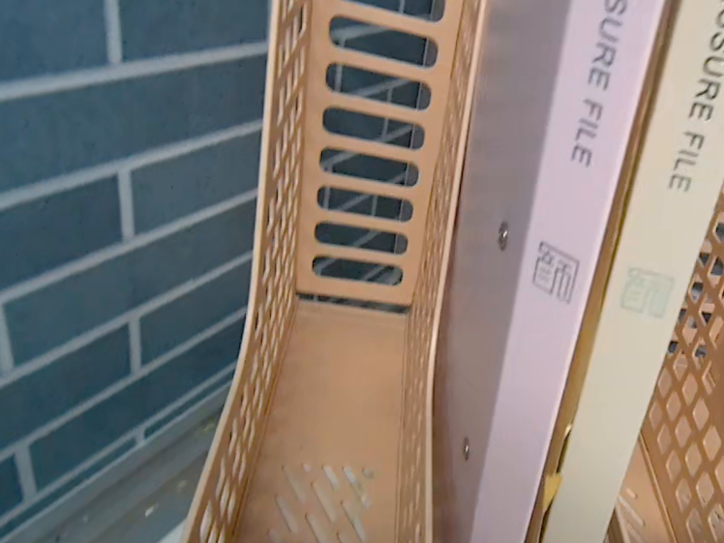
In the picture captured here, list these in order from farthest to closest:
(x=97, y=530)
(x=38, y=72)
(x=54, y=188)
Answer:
(x=97, y=530)
(x=54, y=188)
(x=38, y=72)

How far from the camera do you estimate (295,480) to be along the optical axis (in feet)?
1.203

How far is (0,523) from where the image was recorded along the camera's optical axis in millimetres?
393

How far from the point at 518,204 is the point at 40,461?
0.313m

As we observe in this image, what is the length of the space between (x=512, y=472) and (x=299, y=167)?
0.258m

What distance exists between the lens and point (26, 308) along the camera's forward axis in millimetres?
352

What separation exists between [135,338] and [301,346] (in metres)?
0.094

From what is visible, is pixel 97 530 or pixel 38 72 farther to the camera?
pixel 97 530

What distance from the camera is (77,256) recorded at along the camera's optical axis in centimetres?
36.2

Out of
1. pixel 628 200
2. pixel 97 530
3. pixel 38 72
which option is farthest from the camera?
pixel 97 530

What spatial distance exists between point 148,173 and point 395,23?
146 mm

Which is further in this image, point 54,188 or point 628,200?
point 54,188

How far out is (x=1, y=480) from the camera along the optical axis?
0.383 meters

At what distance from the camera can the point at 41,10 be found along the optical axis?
11.75 inches

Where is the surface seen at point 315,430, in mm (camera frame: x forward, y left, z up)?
(398, 21, -86)

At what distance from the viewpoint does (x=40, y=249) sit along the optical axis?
34.4cm

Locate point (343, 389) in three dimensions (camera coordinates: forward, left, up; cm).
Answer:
(42.8, 0.6, -7.0)

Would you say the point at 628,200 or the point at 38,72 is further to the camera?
the point at 38,72

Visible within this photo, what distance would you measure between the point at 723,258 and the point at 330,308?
0.274m

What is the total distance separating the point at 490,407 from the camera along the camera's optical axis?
0.668 ft

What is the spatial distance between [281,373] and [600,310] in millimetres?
283

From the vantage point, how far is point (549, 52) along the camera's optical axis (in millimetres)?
156

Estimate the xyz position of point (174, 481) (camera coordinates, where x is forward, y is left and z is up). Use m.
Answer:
(0.433, 0.101, -0.117)
